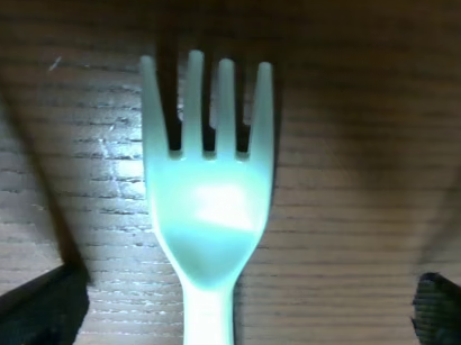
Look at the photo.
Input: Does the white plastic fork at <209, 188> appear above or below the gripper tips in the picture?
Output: above
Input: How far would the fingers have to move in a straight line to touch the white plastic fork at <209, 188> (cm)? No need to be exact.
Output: 4
